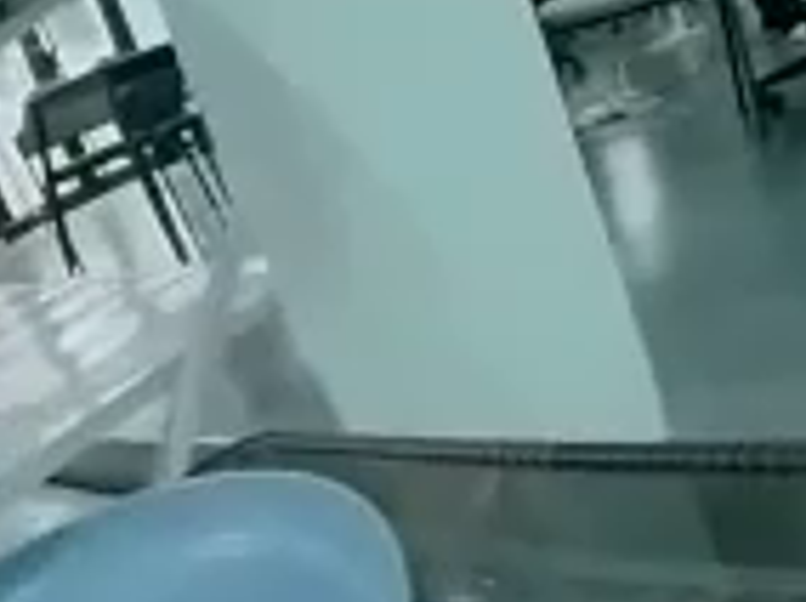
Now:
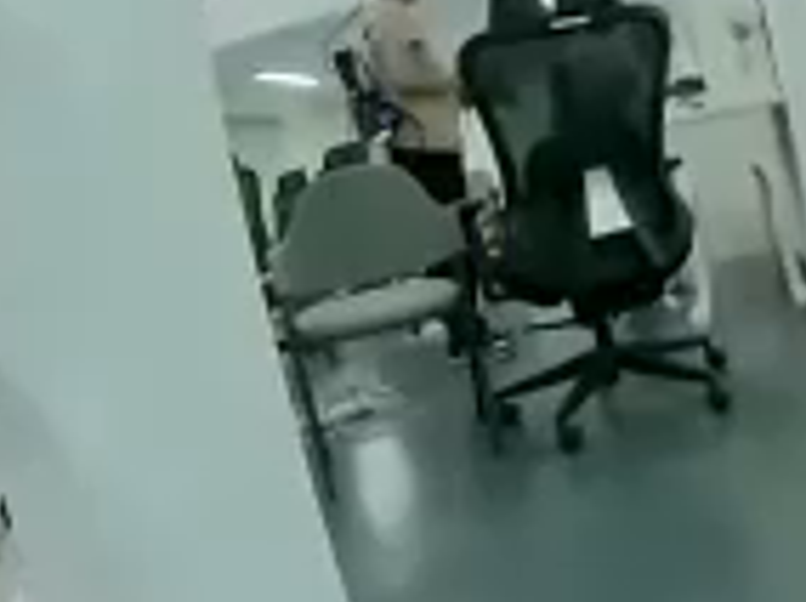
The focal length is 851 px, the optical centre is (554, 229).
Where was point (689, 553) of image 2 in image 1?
out of view
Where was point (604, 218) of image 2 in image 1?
out of view
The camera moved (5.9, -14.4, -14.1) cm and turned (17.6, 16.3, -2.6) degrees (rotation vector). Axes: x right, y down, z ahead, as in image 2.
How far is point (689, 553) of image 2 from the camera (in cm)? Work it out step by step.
In image 1: out of view, so can't triangulate
Estimated depth ≈ 137.7 cm
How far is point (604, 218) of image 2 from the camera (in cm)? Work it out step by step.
In image 1: out of view, so can't triangulate
Estimated depth ≈ 197.9 cm
